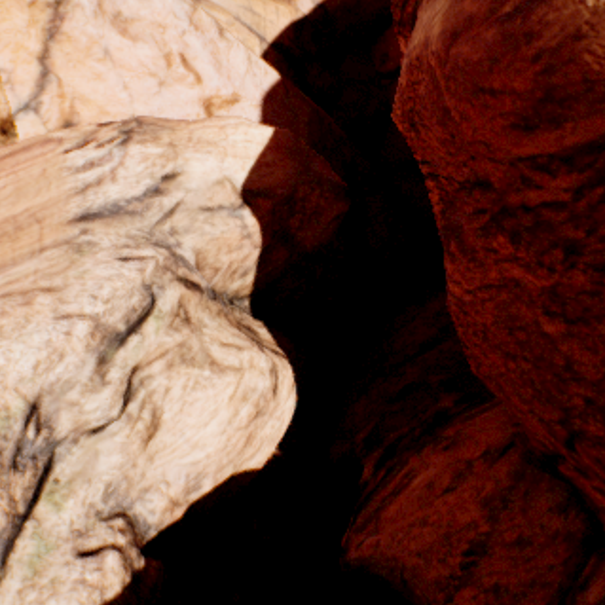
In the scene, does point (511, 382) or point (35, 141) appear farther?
point (35, 141)

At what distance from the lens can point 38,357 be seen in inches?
345

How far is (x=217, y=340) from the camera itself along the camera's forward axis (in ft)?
36.3

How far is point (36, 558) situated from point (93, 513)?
1011 mm

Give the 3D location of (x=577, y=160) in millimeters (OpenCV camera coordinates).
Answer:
(2361, -1237, 5039)

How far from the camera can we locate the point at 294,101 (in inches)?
636

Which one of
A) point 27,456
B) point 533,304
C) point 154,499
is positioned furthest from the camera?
point 154,499

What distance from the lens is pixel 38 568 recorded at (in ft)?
28.5

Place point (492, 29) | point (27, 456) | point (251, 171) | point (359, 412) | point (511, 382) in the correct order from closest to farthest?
point (492, 29), point (511, 382), point (27, 456), point (251, 171), point (359, 412)

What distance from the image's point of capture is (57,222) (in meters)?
10.1

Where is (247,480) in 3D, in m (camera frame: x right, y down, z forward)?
(-1.08, 3.50, 12.60)

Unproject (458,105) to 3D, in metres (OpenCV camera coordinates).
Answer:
(1.62, -2.06, 6.07)

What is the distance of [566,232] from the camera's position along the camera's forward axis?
5.39 meters

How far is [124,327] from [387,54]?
19465 millimetres

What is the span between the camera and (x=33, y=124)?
1351 cm

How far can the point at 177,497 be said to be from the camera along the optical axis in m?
10.9

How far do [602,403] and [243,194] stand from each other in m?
7.54

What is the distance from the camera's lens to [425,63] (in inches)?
273

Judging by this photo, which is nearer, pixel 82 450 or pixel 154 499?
pixel 82 450

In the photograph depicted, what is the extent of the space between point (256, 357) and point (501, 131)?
271 inches

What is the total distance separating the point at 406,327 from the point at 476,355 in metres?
8.80

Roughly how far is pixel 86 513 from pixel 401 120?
7.51m

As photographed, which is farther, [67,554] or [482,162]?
[67,554]
